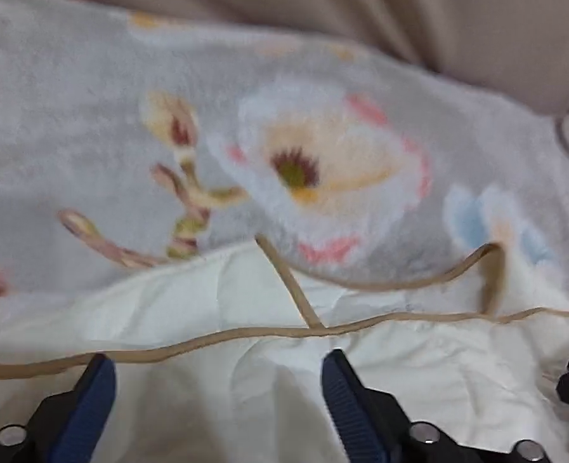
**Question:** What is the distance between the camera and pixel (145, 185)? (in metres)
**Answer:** 0.228

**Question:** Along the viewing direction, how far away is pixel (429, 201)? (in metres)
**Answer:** 0.301

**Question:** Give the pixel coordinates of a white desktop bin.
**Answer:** No white desktop bin in view

